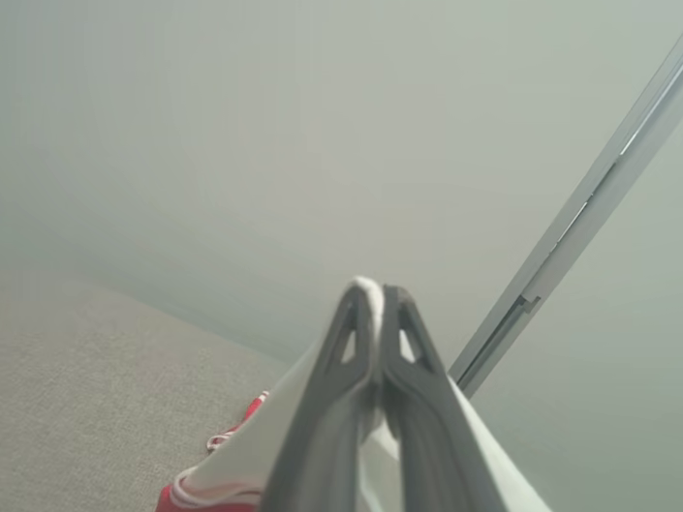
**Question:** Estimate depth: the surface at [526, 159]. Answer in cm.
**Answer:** 68.1 cm

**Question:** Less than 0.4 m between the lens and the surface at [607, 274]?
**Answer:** No

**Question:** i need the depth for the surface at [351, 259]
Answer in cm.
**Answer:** 72.9 cm

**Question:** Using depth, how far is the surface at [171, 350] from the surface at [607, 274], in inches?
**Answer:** 26.2 in

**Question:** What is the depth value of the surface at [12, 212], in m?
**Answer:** 0.696 m

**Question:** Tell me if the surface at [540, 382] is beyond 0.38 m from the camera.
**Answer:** Yes

